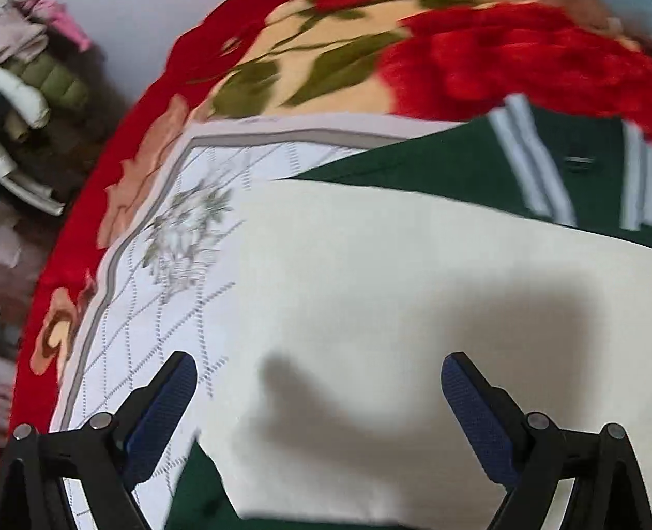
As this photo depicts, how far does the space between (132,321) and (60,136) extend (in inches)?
52.03

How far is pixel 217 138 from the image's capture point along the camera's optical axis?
0.38m

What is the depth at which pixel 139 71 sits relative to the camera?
3.429ft

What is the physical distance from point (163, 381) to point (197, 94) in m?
0.55

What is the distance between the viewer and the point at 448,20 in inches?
13.93

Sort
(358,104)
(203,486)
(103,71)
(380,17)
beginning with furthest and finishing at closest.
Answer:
(103,71)
(380,17)
(358,104)
(203,486)

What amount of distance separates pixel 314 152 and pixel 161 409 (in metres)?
0.28

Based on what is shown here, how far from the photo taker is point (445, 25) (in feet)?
1.15

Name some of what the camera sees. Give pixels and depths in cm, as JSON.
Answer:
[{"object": "white quilted mat", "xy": [170, 244], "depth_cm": 32.0}, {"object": "red floral blanket", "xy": [470, 47], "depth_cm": 31.6}]

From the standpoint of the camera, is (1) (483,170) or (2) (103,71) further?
(2) (103,71)

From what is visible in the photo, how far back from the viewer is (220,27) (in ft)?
2.05

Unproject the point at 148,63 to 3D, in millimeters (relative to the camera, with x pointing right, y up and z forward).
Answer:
(-749, 864, 1000)

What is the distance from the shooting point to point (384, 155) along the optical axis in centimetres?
27.5

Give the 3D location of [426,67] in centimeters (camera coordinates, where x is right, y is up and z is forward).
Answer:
(12.5, 24.2, 32.3)

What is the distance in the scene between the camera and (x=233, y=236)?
11.58 inches

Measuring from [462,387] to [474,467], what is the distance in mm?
106

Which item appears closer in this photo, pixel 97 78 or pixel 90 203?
pixel 90 203

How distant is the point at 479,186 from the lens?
0.773 feet
